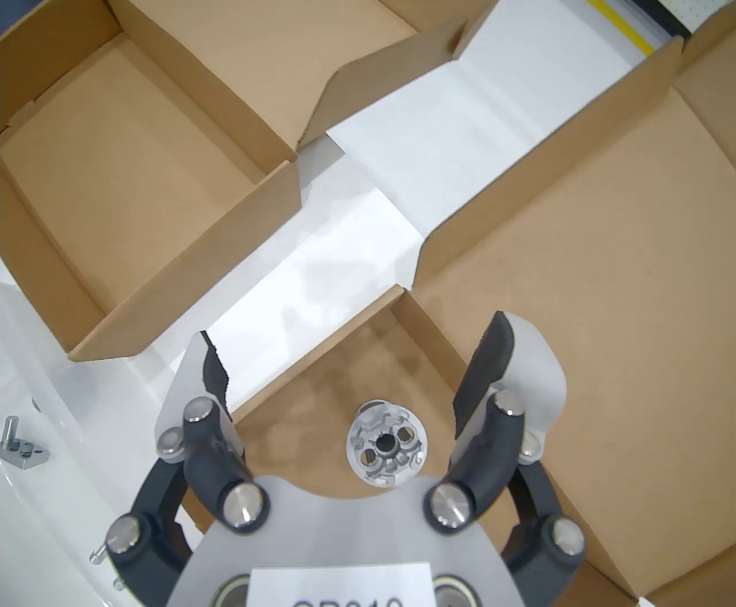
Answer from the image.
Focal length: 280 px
The camera's distance to the metal hub at (387,450) comes out to 19 centimeters.
Looking through the camera, the surface at (119,472) is about 24 centimeters away.
The depth of the surface at (140,76) is 28 centimeters.
Between the surface at (559,429) and the surface at (346,396), the more distant from the lens is the surface at (346,396).
